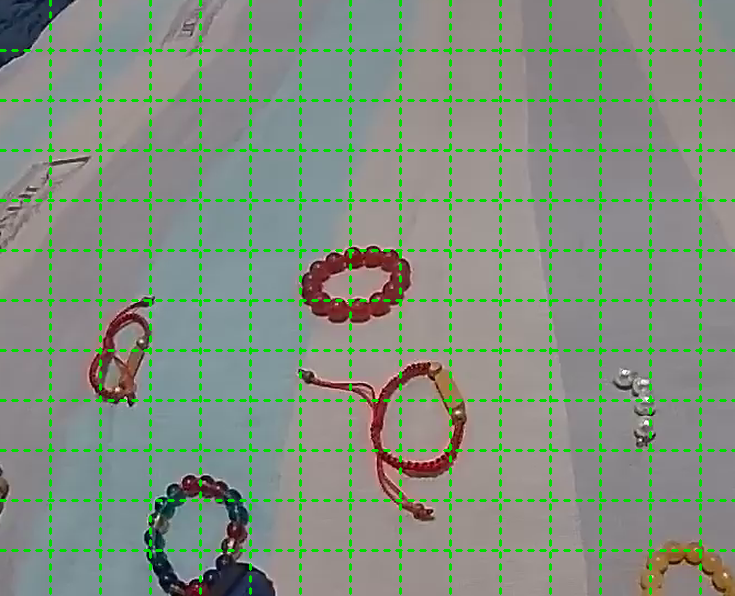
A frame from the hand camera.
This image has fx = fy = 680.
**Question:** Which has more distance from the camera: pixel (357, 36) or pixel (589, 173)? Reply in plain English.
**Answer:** Between pixel (589, 173) and pixel (357, 36), the greater distance from the camera belongs to pixel (357, 36).

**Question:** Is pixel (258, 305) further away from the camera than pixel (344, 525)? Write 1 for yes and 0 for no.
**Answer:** 1

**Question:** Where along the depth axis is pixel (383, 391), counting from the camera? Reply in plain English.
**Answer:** The range from the camera to pixel (383, 391) is 0.368 meters.

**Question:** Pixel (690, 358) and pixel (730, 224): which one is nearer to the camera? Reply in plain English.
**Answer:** Of pixel (690, 358) and pixel (730, 224), nearest the camera position is pixel (690, 358).

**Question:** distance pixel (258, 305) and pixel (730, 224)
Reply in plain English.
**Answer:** The straight-line distance between pixel (258, 305) and pixel (730, 224) is 0.355 meters.

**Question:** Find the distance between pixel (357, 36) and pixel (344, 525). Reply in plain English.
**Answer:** The vector from pixel (357, 36) to pixel (344, 525) has a length of 0.748 meters.

